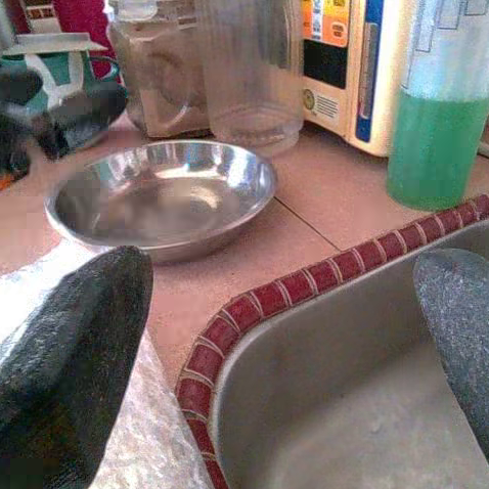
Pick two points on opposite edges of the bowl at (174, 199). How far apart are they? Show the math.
True span ≈ 15.3 cm
Endpoints: (49, 216), (274, 187)
Span in the image = √((274 - 49)² + (216 - 187)²) = 227 px
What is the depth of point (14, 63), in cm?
38.2
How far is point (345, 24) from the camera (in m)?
0.325
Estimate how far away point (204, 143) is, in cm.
36.9
